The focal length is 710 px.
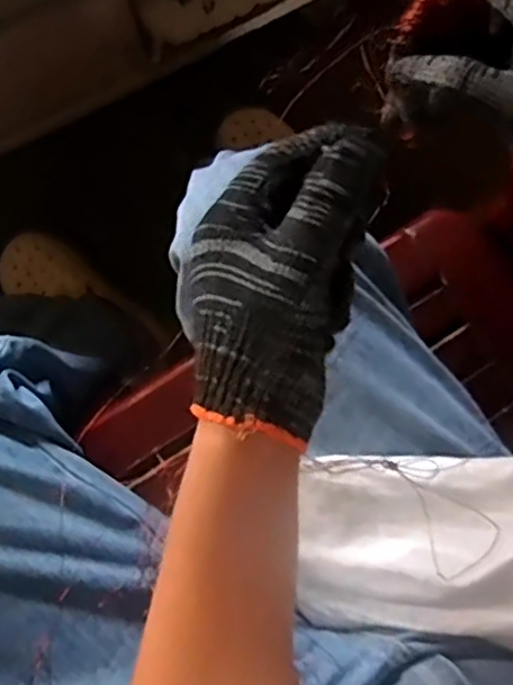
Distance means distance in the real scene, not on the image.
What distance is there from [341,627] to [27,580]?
0.676 feet

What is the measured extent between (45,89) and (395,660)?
713 mm

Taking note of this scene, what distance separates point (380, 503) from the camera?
0.458m

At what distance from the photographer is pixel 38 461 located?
1.633ft

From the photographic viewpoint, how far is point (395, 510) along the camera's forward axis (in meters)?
0.456

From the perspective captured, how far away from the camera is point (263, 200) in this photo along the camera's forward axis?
0.993 feet

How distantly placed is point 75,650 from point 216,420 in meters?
0.256

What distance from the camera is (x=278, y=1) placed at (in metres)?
0.879

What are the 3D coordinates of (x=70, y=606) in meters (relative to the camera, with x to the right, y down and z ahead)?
(-0.115, 0.160, 0.460)

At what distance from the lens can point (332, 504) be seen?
1.558 ft

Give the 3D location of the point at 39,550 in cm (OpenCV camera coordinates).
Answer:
(-13.6, 12.7, 46.0)

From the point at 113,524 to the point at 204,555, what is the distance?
8.88 inches

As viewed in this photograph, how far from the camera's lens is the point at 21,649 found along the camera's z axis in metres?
0.445

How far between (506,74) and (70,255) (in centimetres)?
70.0

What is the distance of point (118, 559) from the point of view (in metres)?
0.486

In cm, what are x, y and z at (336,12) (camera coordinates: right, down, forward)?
(12.3, -50.4, 102.2)

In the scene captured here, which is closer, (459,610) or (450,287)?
(459,610)

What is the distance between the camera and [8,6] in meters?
0.710

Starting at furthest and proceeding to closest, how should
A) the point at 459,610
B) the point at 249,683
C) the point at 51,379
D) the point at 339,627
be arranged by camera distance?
the point at 51,379, the point at 339,627, the point at 459,610, the point at 249,683

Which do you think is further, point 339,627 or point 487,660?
point 339,627

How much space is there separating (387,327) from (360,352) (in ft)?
0.110

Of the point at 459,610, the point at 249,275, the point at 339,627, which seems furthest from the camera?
the point at 339,627
